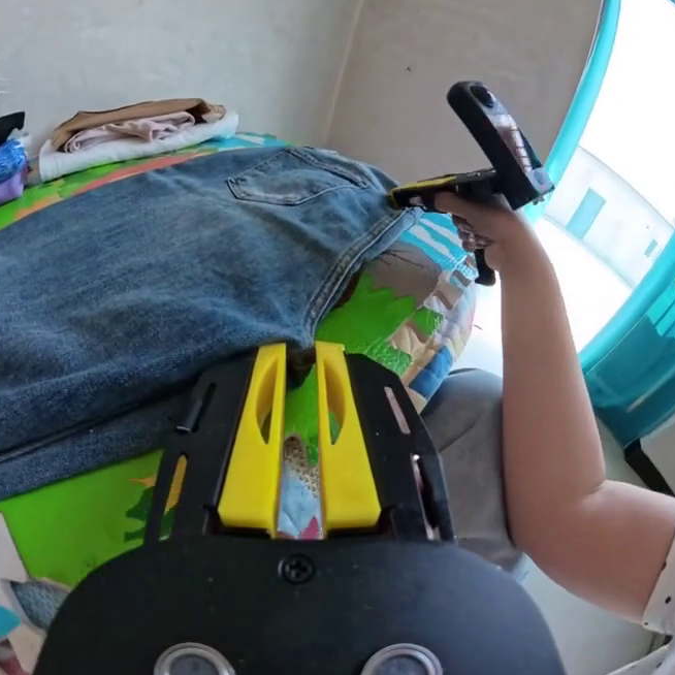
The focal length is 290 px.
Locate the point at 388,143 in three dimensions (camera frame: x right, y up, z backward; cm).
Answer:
(30.4, 105.5, -138.7)

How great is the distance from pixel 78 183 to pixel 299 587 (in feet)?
2.378

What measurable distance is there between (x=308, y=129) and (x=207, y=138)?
1.048 m

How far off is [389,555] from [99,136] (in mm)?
832

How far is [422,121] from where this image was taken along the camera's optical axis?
1.225 meters

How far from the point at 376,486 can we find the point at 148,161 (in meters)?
0.762

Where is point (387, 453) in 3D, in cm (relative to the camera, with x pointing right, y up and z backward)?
(1.4, -3.2, -7.7)

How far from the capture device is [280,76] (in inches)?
41.44

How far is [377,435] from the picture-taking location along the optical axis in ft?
0.268

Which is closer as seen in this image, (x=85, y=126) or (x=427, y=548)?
(x=427, y=548)

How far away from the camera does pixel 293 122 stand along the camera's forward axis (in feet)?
4.292

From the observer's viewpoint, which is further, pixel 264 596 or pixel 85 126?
pixel 85 126

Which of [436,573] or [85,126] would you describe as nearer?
[436,573]

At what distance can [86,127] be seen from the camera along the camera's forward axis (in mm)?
392

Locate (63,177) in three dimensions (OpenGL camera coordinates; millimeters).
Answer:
(-603, 368, -401)

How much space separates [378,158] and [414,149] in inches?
8.80

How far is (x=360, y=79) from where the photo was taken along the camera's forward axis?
50.01 inches

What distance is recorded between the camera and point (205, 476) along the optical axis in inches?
2.54

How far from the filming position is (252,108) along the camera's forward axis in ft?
3.515

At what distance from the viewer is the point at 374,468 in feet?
0.238

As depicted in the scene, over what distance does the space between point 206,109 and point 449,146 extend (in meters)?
1.167
